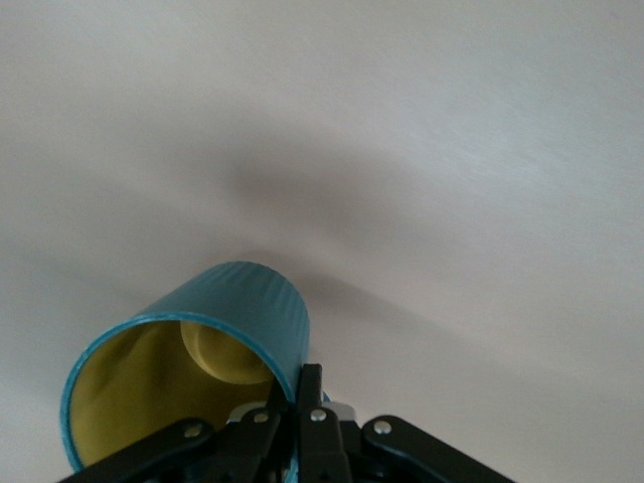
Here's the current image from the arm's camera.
### What's the depth to pixel <293, 36>?
0.231 meters.

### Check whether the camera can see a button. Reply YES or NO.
NO.

### Point to the cup.
<225, 328>

### How much distance separates the camera from pixel <178, 244>?
0.273 meters.

